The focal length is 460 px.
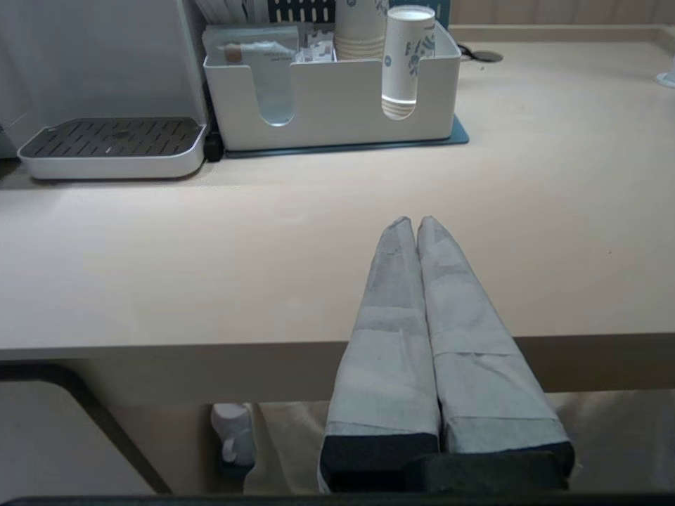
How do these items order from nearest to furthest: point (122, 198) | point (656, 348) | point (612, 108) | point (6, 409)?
1. point (656, 348)
2. point (6, 409)
3. point (122, 198)
4. point (612, 108)

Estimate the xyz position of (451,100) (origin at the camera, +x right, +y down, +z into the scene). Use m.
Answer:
(0.133, -0.178, 0.526)

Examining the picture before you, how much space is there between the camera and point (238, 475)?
28.57 inches

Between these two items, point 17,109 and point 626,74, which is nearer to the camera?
point 17,109

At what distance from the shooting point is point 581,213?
44.5 centimetres

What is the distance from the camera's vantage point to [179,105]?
0.565m

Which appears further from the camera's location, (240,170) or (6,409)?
(240,170)

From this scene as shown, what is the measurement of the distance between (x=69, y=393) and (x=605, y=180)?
0.564m

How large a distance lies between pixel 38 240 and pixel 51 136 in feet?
0.528

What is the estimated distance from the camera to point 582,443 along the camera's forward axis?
0.647 metres

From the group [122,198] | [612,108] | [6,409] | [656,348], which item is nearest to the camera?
[656,348]

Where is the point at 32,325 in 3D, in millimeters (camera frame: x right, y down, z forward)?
(-238, 57, 376)

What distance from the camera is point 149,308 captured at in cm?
38.1

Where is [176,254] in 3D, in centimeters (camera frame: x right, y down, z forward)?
(-14.7, 0.1, 43.0)

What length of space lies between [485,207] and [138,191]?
36.9 centimetres

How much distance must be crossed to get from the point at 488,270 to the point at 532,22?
667 mm

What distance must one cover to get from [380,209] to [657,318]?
0.264m

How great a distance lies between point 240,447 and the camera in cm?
67.8

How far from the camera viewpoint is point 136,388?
1.306 feet

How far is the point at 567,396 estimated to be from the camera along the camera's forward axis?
631 millimetres

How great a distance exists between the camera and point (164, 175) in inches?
20.29

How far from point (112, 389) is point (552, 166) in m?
0.504

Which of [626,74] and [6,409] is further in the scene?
[626,74]
